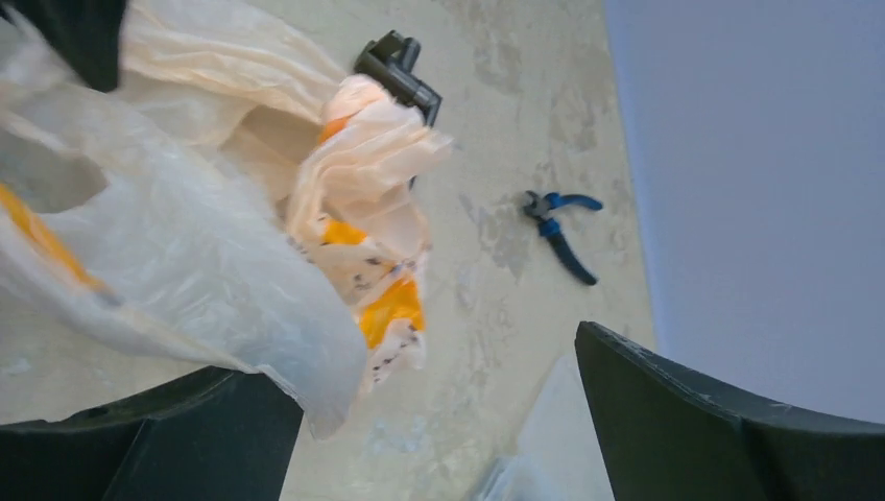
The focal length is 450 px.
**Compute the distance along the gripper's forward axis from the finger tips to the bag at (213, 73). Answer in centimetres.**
17.6

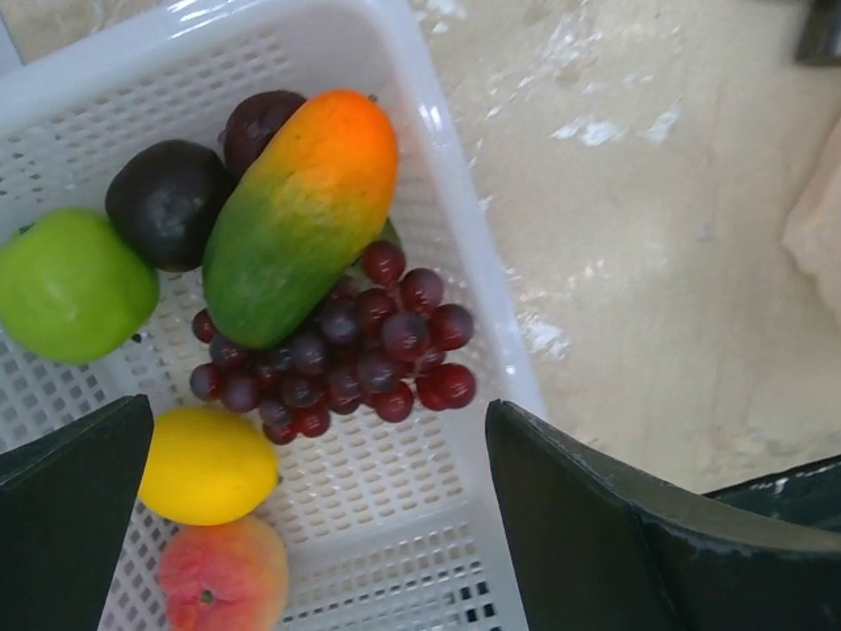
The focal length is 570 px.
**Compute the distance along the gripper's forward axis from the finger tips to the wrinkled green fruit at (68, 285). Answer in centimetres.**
10.6

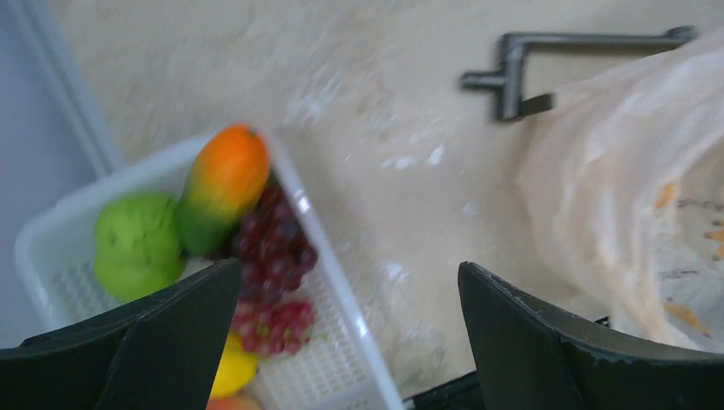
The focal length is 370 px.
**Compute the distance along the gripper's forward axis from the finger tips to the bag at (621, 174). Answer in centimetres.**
10.4

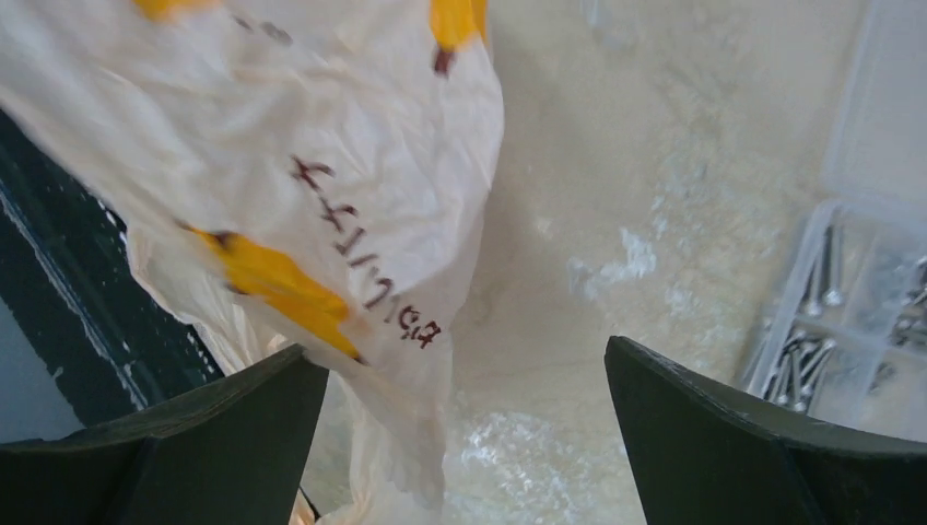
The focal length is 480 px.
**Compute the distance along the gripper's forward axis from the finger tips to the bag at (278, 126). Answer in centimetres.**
1.4

